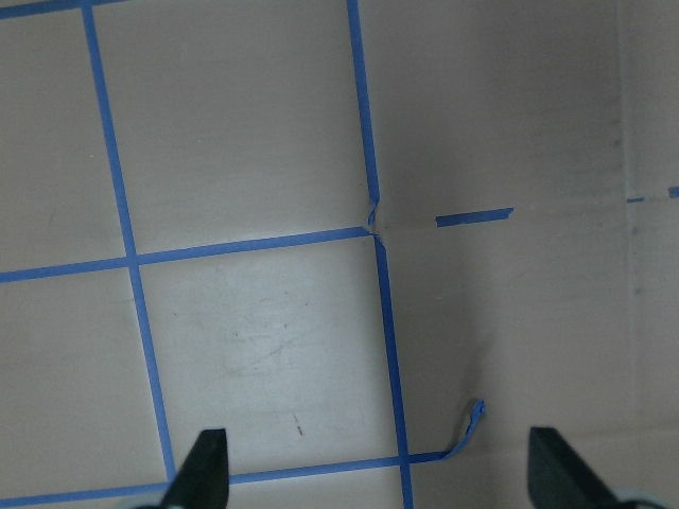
How much distance separates the camera from the spot at (401, 376)? [cm] -> 49.6cm
How much distance separates the camera from the spot at (181, 401)? [cm] -> 50.1cm
How much distance separates the camera from the spot at (460, 84)? [cm] -> 45.6cm
How much distance separates the camera from the spot at (80, 478)? [cm] -> 51.4cm
How much distance separates the camera from the spot at (382, 358)? [cm] -> 49.4cm
How much distance separates the camera from the spot at (237, 367)? [cm] -> 49.6cm
i need the depth for the spot at (61, 18)
[cm] -> 44.9cm
Work out how far the spot at (80, 478) is from the spot at (401, 376). [cm] -> 35.4cm
